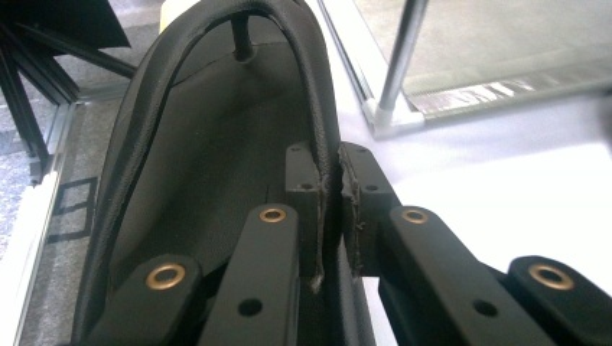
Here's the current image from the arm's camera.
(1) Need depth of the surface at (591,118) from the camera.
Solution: Close to 216 mm.
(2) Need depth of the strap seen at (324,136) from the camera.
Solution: Close to 112 mm.
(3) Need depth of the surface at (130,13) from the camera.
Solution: Close to 1186 mm.
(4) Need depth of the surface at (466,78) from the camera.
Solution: Close to 236 mm.
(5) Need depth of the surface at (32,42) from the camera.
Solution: Close to 864 mm.
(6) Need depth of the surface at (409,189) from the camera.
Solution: Close to 194 mm.
